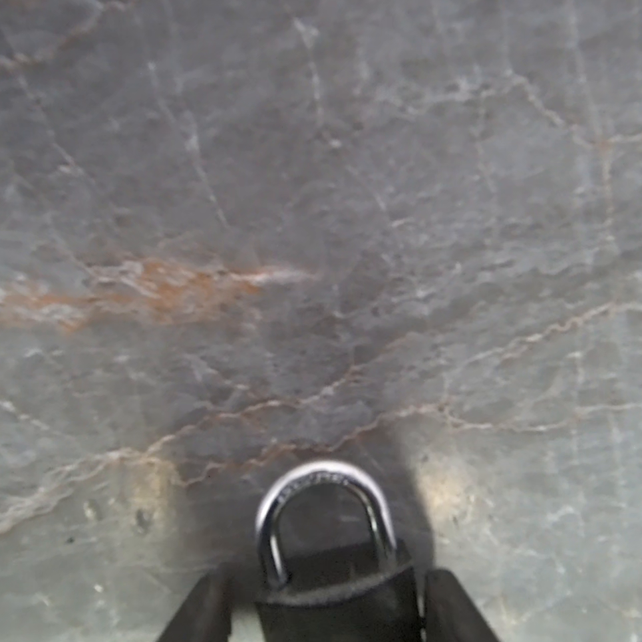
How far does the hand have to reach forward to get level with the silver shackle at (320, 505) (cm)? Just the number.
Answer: 0.9
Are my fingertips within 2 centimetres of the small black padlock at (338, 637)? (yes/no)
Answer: Yes.
